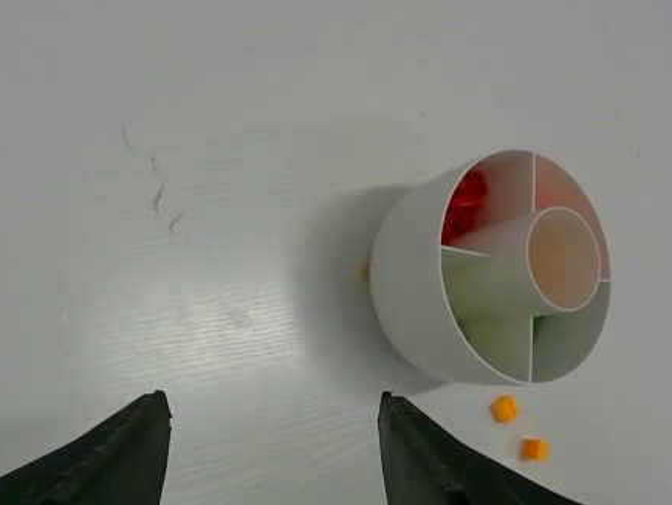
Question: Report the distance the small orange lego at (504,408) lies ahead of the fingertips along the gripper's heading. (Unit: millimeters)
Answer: 175 millimeters.

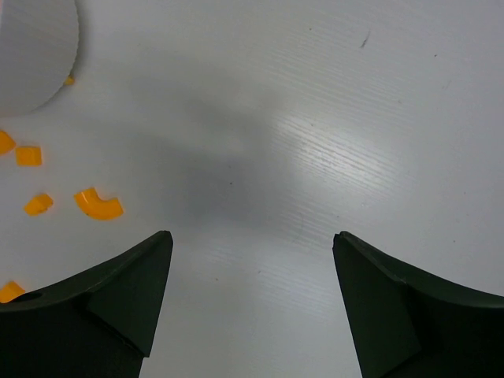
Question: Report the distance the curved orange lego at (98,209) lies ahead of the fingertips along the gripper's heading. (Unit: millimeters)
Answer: 90 millimeters.

